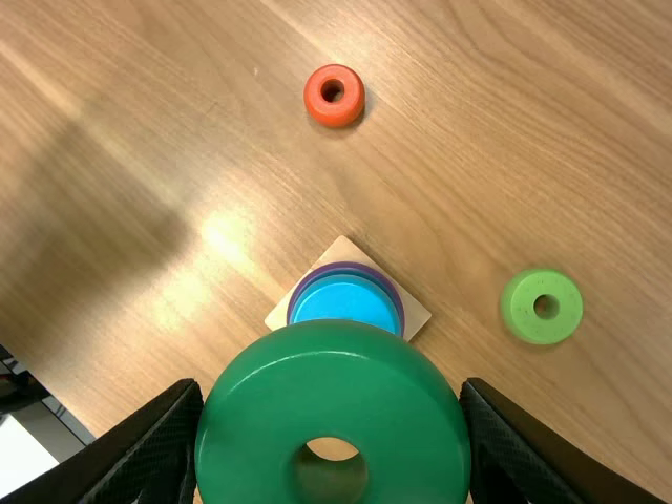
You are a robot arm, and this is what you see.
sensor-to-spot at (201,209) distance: 31 centimetres
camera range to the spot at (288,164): 31 centimetres
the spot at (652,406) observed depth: 28 centimetres
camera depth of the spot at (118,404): 31 centimetres
